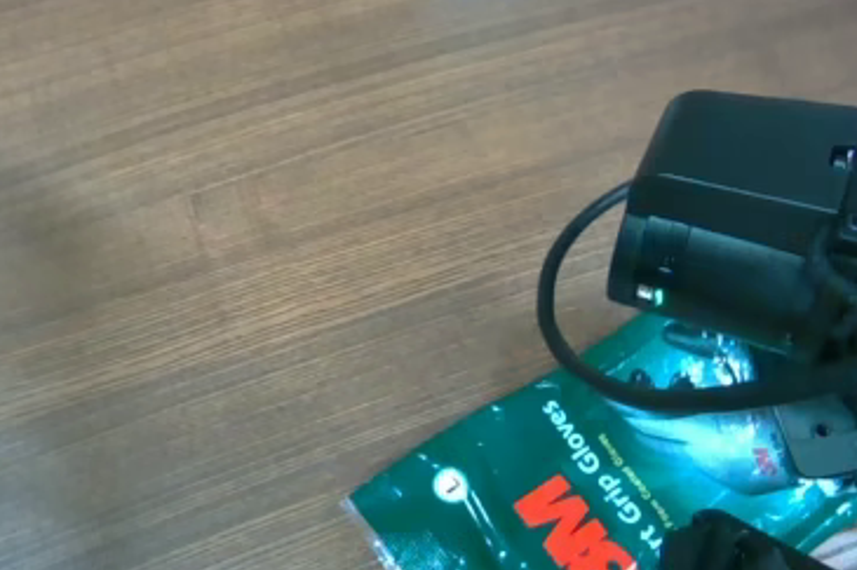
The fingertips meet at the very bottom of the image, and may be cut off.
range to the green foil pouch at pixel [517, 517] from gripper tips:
272 mm
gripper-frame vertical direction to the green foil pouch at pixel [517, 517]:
down
